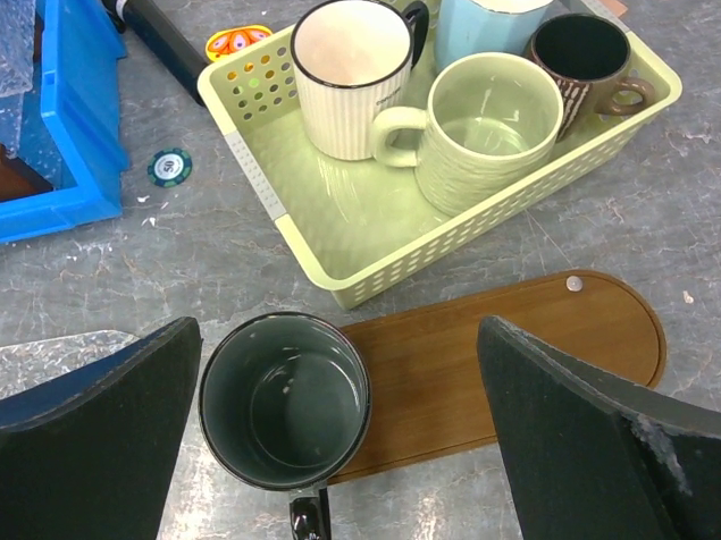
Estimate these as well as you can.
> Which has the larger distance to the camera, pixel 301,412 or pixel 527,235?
Pixel 527,235
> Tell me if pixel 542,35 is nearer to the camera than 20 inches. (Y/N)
Y
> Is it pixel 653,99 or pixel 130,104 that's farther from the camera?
Pixel 130,104
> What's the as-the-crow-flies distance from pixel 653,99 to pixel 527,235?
~5.0 inches
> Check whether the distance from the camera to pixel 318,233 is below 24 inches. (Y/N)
Y
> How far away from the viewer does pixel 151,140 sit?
~17.6 inches
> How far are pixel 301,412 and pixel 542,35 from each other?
~12.6 inches
